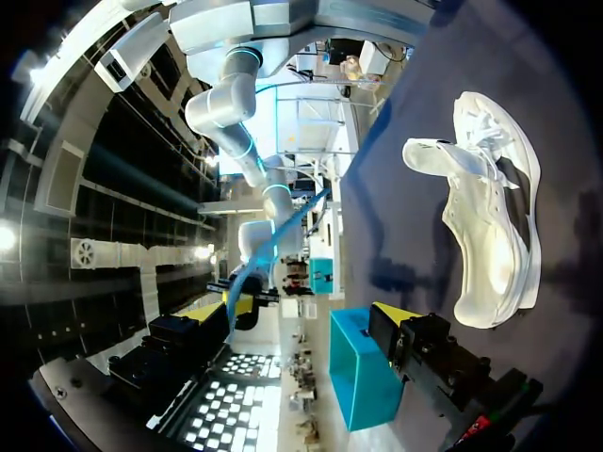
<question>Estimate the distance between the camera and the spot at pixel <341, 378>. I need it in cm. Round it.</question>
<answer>Approximately 62 cm.</answer>
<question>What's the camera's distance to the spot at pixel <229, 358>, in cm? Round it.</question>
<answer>Approximately 630 cm.</answer>
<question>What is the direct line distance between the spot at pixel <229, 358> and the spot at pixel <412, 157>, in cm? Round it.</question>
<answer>Roughly 846 cm in a straight line.</answer>
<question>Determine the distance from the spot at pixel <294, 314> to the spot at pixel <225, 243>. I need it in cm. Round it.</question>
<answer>Roughly 363 cm in a straight line.</answer>
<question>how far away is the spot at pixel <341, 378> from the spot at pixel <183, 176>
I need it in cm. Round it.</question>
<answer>approx 581 cm</answer>
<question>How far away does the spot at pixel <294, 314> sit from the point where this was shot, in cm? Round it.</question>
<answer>That's 670 cm.</answer>
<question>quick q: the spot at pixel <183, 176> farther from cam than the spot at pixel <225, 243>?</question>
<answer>No.</answer>
